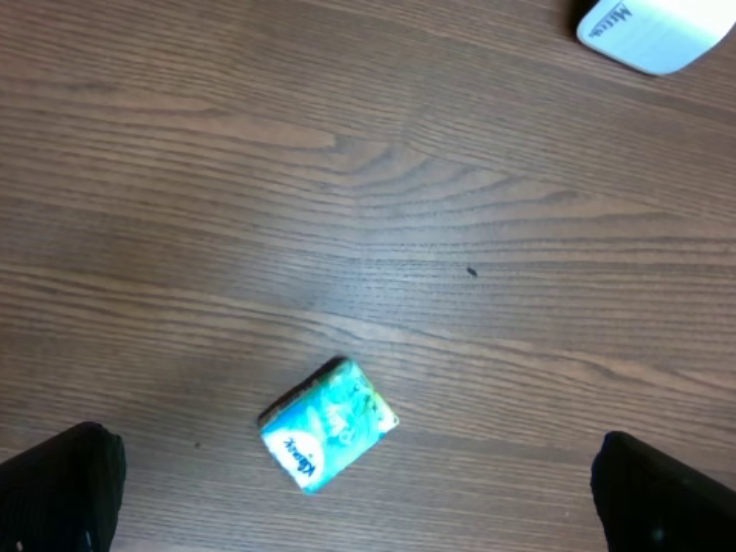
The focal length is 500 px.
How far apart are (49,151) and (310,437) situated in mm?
244

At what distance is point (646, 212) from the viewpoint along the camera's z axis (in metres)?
0.390

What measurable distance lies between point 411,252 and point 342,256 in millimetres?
49

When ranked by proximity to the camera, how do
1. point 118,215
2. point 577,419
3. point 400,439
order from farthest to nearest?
point 577,419 → point 400,439 → point 118,215

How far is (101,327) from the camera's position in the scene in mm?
309

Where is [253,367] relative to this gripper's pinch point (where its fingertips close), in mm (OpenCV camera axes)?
(-72, 26, 232)

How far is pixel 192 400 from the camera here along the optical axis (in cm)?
31.9

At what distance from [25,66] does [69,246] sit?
0.117 m

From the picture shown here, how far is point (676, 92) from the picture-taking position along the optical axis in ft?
1.308

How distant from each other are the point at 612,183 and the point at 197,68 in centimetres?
31.3

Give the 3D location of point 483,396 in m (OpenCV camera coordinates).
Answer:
(0.082, 0.086, 0.359)

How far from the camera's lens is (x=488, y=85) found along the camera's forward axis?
0.367 metres

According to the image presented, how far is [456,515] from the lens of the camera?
13.87 inches

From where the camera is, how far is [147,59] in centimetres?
32.0

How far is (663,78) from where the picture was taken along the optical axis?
397mm

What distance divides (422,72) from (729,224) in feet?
0.904

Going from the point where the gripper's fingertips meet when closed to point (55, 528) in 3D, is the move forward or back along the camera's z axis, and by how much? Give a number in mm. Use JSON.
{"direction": "back", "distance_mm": 17}

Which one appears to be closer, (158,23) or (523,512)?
(158,23)

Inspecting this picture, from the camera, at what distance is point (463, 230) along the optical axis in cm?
35.9

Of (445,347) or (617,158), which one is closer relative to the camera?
(445,347)

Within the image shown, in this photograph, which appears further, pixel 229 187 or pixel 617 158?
pixel 617 158

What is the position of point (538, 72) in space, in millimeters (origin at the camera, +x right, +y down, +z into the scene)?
(127, -152, 375)

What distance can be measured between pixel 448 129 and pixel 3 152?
0.957 ft

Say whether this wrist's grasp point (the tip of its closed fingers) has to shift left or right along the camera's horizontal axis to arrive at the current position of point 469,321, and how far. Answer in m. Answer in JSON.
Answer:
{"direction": "right", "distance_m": 0.076}

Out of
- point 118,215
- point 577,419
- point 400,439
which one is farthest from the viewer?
point 577,419

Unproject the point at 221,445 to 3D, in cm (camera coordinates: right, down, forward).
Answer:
(-9.6, 11.1, 32.2)

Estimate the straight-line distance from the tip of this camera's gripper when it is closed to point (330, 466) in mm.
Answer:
230
